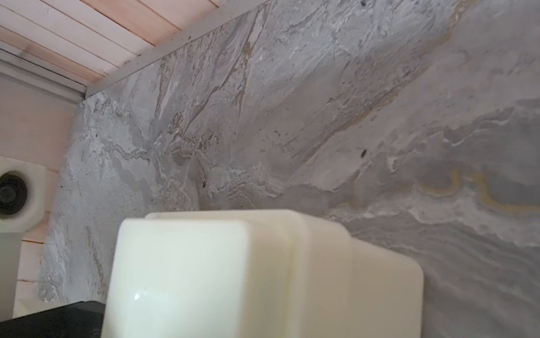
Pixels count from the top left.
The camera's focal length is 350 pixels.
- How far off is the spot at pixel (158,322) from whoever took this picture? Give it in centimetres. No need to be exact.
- 9 centimetres
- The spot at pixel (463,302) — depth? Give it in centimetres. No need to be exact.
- 12 centimetres
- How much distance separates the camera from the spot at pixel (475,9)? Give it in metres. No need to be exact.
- 0.15 metres
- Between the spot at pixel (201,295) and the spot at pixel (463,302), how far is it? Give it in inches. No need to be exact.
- 4 inches
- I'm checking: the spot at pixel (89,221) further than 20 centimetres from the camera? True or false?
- true
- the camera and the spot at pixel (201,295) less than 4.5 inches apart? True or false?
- true
